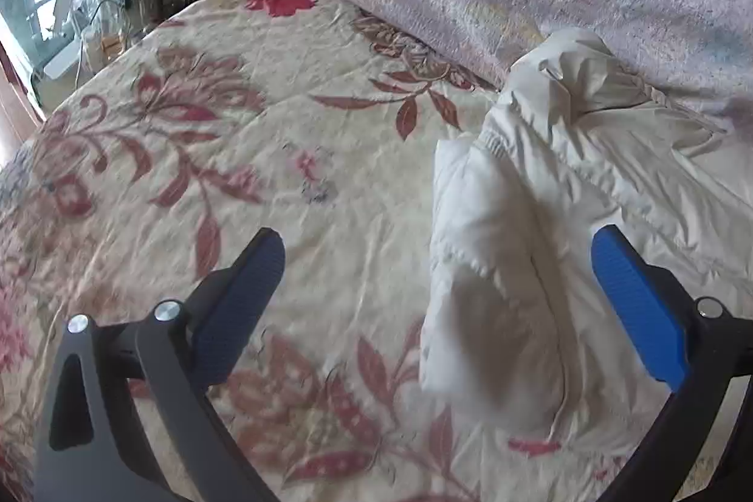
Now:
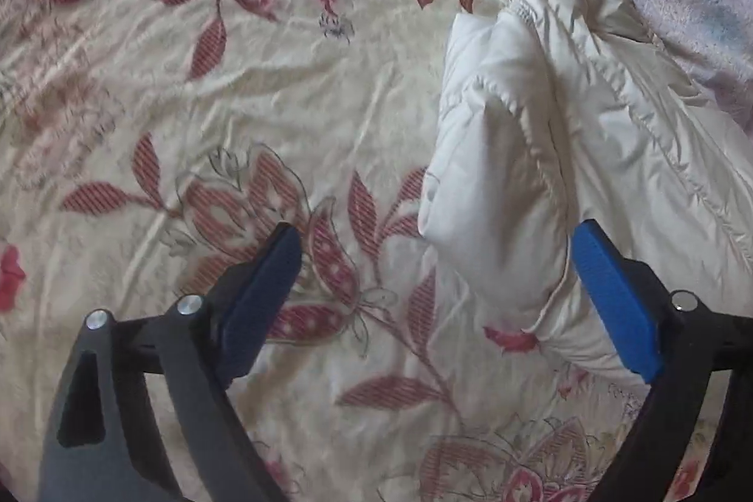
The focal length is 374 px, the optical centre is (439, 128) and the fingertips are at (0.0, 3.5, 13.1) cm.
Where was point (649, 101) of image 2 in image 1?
[644, 193]
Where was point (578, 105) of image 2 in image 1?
[564, 225]
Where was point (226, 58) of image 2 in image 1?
[224, 252]
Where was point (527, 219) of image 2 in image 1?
[516, 363]
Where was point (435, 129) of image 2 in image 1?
[429, 278]
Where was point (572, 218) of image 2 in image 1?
[566, 347]
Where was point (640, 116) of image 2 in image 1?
[636, 211]
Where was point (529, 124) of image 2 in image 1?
[502, 282]
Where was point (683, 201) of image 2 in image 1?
[695, 283]
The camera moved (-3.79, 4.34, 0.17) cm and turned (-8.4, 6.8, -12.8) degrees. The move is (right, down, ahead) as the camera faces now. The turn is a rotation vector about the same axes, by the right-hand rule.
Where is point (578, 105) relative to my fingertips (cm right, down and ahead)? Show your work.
Same point in image 1: (564, 225)
Lens distortion: too large to triangulate
Estimated depth ~ 16.8 cm
Right of the camera ~ 6.6 cm
Down from the camera ~ -1.1 cm
From the fingertips = (right, down, depth) - fingertips = (6.6, -1.1, 16.8) - (0.0, 3.5, 13.1) = (6.6, -4.6, 3.7) cm
Is that point where the fingertips would close? no
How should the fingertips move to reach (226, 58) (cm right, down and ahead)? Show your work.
Same point in image 1: (224, 252)
Lens distortion: too large to triangulate
Estimated depth ~ 14.4 cm
Right of the camera ~ -9.4 cm
Down from the camera ~ -3.1 cm
From the fingertips = (right, down, depth) - fingertips = (-9.4, -3.1, 14.4) - (0.0, 3.5, 13.1) = (-9.4, -6.6, 1.3) cm
Is that point where the fingertips would close? no
